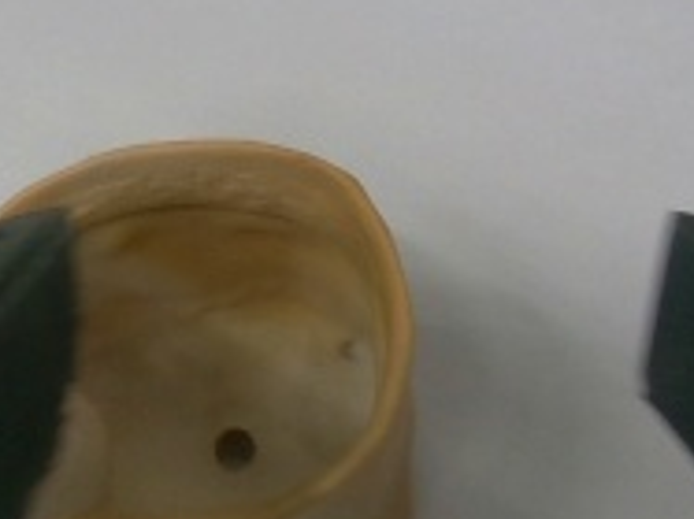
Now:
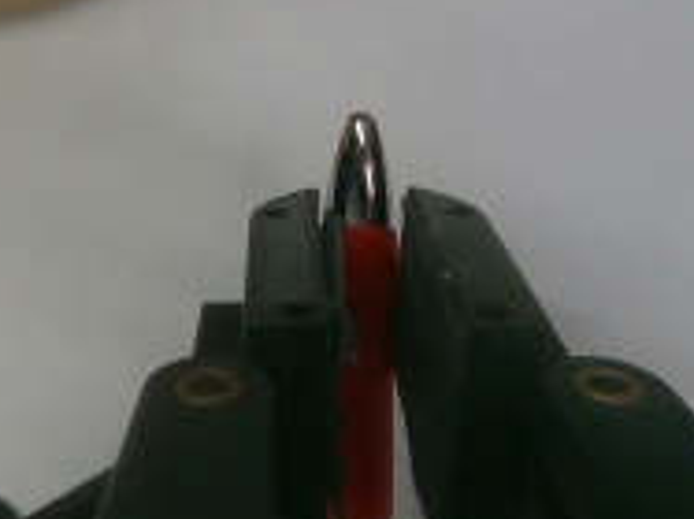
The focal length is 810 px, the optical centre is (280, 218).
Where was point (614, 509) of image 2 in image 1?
on the gripper
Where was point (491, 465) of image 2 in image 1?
on the gripper
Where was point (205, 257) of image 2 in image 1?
out of view
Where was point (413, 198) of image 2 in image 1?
moved
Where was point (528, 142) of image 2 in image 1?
out of view
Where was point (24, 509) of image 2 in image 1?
out of view
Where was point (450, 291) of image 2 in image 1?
on the gripper
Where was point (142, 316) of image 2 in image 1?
out of view
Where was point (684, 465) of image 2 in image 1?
on the gripper
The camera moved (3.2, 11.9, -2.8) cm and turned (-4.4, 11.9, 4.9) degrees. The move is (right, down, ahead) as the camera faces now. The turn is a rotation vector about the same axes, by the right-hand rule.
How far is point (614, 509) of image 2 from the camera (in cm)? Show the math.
In image 1: it moves with the camera, so can't triangulate
Depth by eye: about 5.8 cm
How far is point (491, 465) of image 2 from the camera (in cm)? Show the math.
In image 1: it moves with the camera, so can't triangulate
Depth by eye: about 7.8 cm
